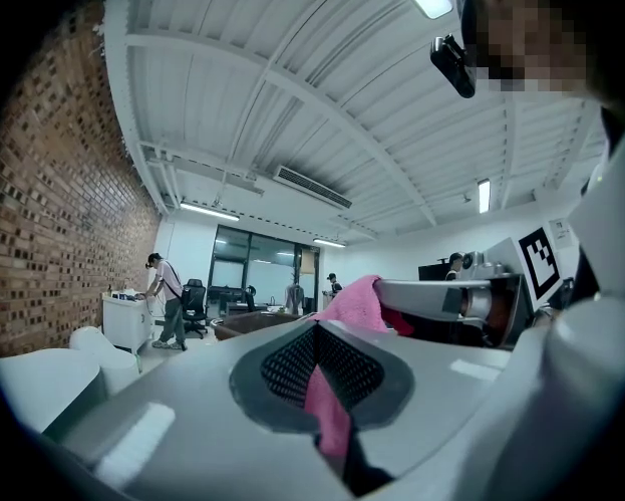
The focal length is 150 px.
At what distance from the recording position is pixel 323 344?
9.8 centimetres

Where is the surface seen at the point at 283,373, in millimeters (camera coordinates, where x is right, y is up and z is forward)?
(-16, -69, 71)

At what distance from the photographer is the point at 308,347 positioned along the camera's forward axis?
0.311 feet

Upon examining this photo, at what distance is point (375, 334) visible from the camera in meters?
0.080

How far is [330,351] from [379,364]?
0.136ft

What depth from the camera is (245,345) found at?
0.232 feet

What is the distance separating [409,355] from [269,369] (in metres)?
0.067

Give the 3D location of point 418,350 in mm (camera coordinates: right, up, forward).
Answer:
(51, -50, 58)

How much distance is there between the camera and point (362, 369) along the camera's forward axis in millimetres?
65

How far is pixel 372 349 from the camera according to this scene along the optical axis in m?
0.066

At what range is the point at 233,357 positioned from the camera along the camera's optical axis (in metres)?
0.061

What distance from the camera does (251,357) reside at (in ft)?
0.203

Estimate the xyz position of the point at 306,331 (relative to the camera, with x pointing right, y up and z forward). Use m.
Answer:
(-0.004, -0.053, 0.093)

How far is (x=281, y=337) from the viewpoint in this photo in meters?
0.082
